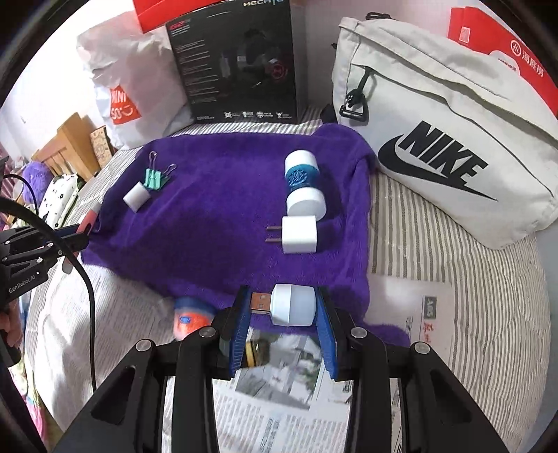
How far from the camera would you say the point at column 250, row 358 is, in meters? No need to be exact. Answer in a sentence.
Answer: In this image, the depth of the point at column 250, row 358 is roughly 0.14 meters.
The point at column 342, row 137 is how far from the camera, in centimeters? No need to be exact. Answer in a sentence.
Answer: The estimated depth of the point at column 342, row 137 from the camera is 23 centimeters.
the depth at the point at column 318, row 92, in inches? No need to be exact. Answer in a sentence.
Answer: Seen from the camera, the point at column 318, row 92 lies at a depth of 13 inches.
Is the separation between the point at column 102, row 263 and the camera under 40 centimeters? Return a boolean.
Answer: True
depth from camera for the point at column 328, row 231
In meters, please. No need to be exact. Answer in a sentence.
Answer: From the viewpoint of this photo, the point at column 328, row 231 is 0.20 meters away.
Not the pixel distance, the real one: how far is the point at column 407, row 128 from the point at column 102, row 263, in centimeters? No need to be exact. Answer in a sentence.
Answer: Measured point to point, the point at column 407, row 128 and the point at column 102, row 263 are 38 centimeters apart.
